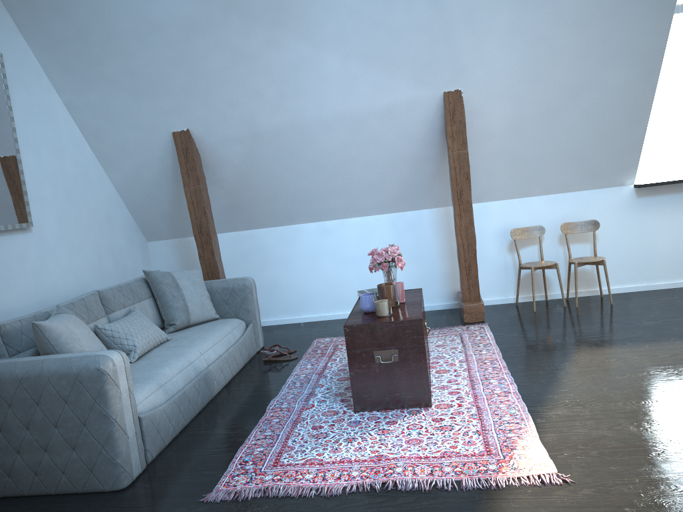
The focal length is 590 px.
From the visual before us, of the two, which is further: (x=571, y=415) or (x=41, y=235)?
(x=41, y=235)

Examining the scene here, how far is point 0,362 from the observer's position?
2755 millimetres

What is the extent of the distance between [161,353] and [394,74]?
2.61 m

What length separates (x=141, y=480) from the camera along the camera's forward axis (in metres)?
2.73

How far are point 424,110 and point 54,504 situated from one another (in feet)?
11.9

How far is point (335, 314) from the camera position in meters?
5.70

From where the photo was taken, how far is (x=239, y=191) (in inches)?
211

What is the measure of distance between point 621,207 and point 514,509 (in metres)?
3.86

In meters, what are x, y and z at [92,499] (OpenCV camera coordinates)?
(-1.10, 1.07, 2.61)

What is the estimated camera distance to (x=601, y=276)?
533 cm

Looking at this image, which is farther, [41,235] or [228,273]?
[228,273]

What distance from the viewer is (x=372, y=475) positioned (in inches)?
98.3

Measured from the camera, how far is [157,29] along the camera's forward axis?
4235 mm

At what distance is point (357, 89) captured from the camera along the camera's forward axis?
4.56 meters

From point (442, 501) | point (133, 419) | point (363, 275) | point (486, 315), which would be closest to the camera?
point (442, 501)

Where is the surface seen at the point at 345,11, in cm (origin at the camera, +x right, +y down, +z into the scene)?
(3, -170, 411)

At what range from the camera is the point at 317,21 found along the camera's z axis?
13.7 ft

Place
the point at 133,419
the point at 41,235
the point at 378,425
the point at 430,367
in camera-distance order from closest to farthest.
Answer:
the point at 133,419 < the point at 378,425 < the point at 430,367 < the point at 41,235

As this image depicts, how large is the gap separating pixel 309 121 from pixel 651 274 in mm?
3313

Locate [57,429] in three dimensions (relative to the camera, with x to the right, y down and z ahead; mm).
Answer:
(-1265, 773, 2631)

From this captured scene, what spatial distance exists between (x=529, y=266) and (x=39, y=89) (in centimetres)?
414

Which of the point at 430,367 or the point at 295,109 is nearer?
the point at 430,367

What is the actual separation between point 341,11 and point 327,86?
595 mm
